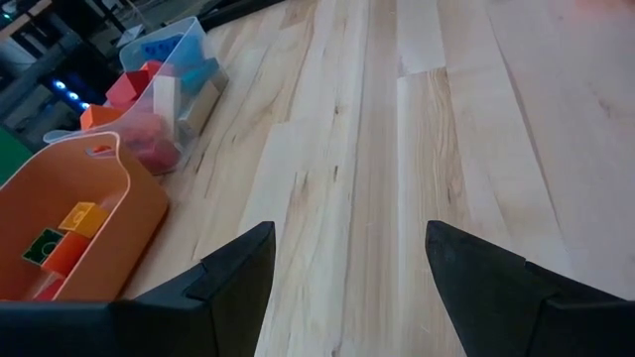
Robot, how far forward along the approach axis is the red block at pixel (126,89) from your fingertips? 31.4cm
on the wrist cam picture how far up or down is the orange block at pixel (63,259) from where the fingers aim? 9.6cm down
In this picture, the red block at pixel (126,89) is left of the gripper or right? Left
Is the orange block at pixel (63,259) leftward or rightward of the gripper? Left
